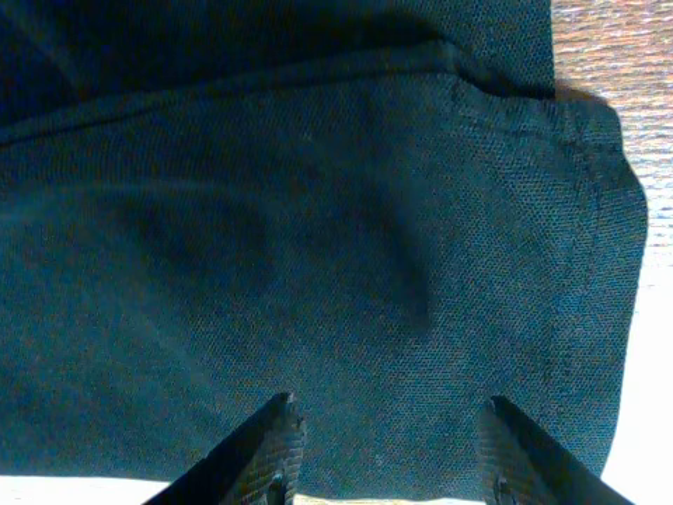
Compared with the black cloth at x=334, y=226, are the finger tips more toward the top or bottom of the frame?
The finger tips are closer to the bottom edge than the black cloth at x=334, y=226.
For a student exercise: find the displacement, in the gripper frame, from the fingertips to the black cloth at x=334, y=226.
The move is 0.015 m left, 0.024 m up and 0.047 m forward.
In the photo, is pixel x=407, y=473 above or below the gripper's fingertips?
In the photo, pixel x=407, y=473 is below the gripper's fingertips.
